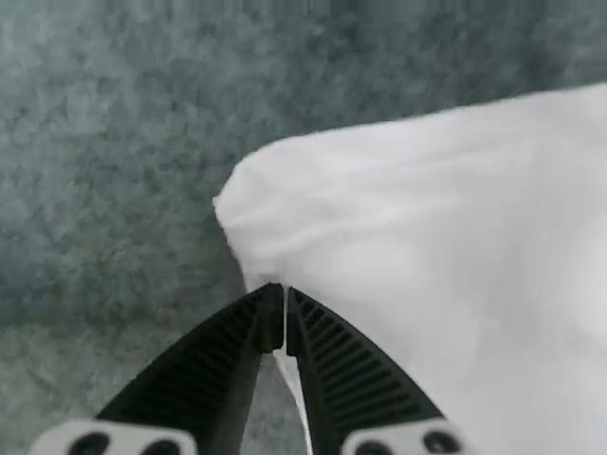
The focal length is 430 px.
Query: In the actual world, the spot at 234,119 is how far from the spot at 110,61 in centimeters? Answer in JSON.
Result: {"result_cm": 3.5}
Query: Depth estimate for the white shirt at pixel 427,246, please. Use centimeters. Answer in JSON.
Result: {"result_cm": 12.9}
Query: What's the camera depth reading for the spot at 13,61 in centimeters? Answer in JSON.
Result: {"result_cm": 11.2}
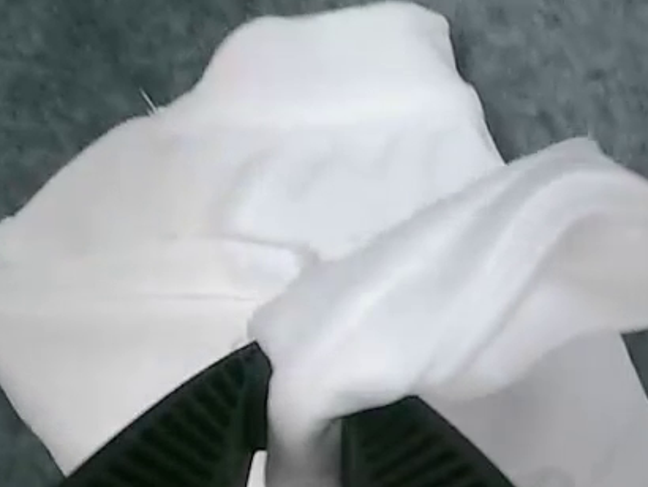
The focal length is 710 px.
Query: In the actual world, the spot at 8,2 is how far from the spot at 354,389 in centimeters? Answer in JSON.
Result: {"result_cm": 12.5}
Query: Depth estimate for the spot at 259,408, please. Use centimeters. Answer in JSON.
Result: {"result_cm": 11.7}
Query: What's the camera depth reading for the spot at 264,3 in centimeters? Answer in JSON.
Result: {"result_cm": 17.6}
